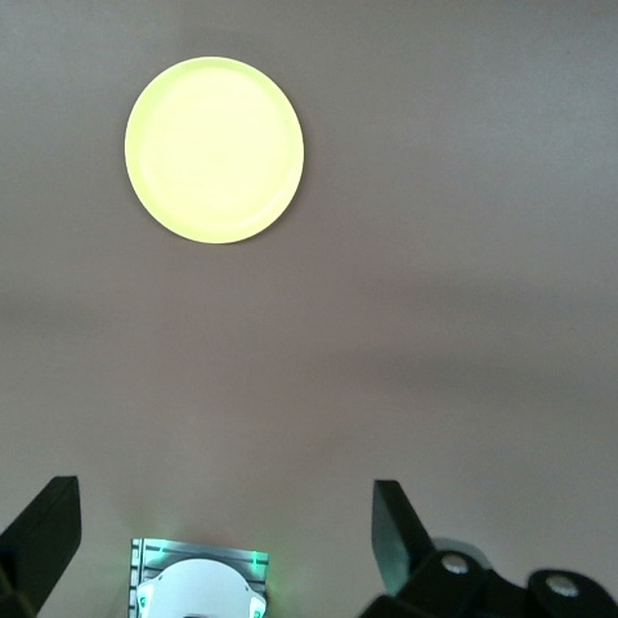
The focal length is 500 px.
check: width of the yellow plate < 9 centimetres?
No.
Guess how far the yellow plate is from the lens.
52.4 centimetres.
